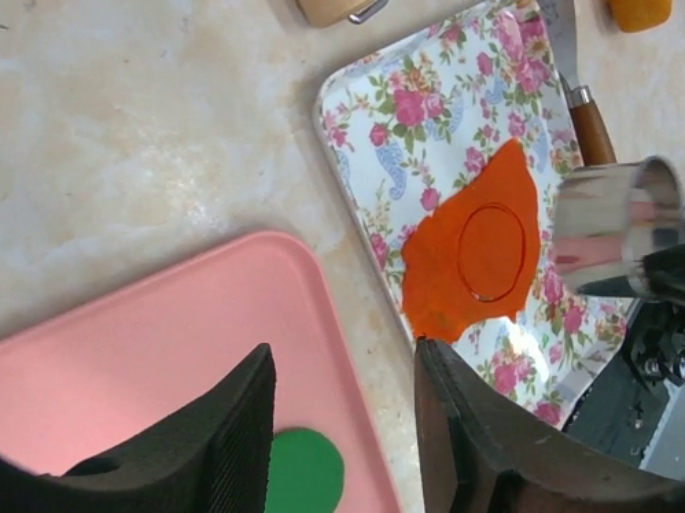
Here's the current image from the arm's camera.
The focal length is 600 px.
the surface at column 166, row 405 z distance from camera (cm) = 27.9
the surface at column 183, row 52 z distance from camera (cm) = 28.5
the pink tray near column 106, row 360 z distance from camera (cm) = 26.3
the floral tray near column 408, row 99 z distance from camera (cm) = 36.7
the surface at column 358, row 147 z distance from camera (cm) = 34.4
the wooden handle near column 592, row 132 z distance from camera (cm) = 45.6
